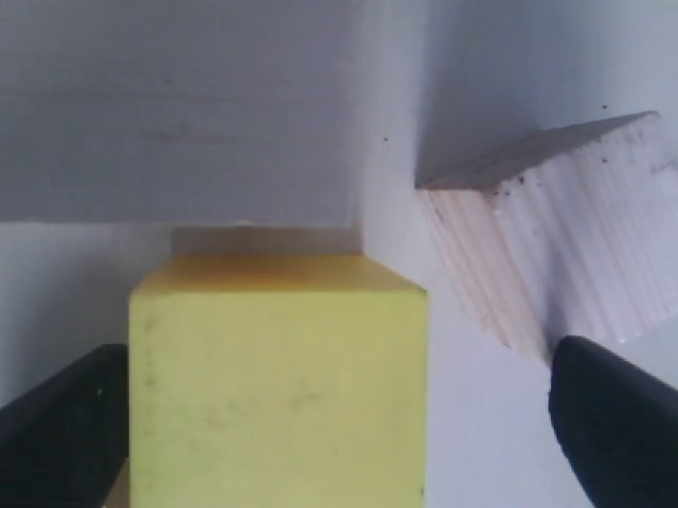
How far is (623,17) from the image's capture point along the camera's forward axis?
0.601 ft

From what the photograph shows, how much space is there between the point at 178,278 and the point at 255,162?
0.047 m

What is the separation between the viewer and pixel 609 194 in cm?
13.0

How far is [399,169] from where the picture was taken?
6.73 inches

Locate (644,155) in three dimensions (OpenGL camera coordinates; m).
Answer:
(0.076, 0.020, -0.131)

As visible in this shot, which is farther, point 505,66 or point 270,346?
point 505,66

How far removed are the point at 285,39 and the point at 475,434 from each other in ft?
0.496

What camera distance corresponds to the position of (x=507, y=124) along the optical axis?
0.178 m

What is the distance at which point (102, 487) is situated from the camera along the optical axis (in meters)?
0.106

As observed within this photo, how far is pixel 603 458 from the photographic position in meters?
0.100

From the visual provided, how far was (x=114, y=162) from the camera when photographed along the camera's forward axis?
0.078 metres

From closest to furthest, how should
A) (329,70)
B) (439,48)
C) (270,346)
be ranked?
(329,70), (270,346), (439,48)

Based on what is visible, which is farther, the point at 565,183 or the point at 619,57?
the point at 619,57

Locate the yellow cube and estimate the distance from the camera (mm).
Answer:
(277, 387), 106 mm

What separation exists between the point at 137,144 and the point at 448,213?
0.311 ft

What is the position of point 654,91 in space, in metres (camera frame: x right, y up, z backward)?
(0.112, 0.050, -0.187)

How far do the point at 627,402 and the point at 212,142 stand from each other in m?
0.083

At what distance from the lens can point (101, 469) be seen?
0.105 meters
